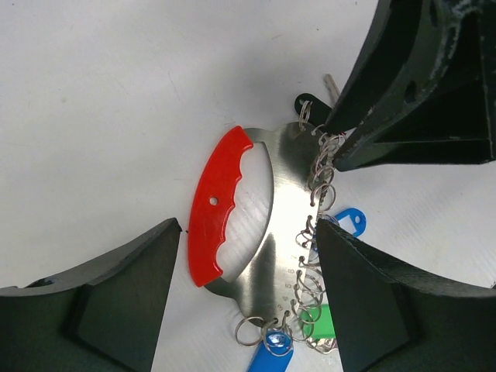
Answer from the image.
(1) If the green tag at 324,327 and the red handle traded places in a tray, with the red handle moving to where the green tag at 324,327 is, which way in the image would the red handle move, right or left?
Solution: Right
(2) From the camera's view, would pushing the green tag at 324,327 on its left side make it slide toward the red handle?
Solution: No
